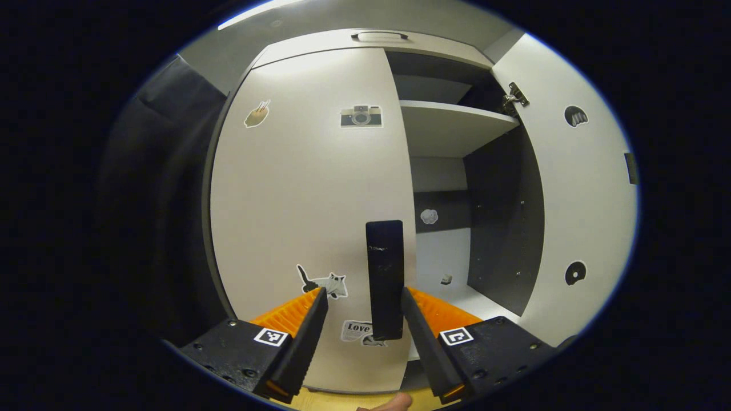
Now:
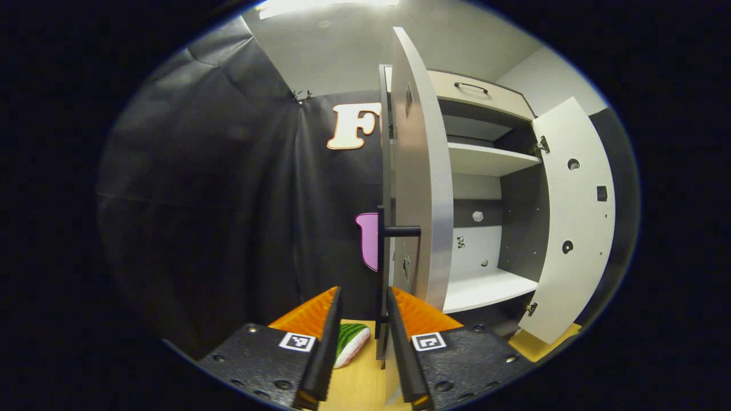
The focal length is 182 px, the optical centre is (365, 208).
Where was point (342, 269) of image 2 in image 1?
hidden
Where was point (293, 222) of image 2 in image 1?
hidden
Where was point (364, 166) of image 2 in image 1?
hidden
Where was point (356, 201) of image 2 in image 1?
hidden
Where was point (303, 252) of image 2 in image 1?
hidden
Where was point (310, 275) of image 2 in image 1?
hidden
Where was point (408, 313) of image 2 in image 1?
on the gripper
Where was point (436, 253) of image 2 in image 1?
moved
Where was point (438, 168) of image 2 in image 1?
moved
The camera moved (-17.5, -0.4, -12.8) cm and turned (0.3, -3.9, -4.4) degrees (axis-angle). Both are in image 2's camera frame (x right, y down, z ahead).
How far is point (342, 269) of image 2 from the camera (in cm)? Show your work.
In image 1: hidden, so can't triangulate
Estimated depth ≈ 73.5 cm
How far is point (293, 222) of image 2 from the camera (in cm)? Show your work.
In image 1: hidden, so can't triangulate
Estimated depth ≈ 74.3 cm
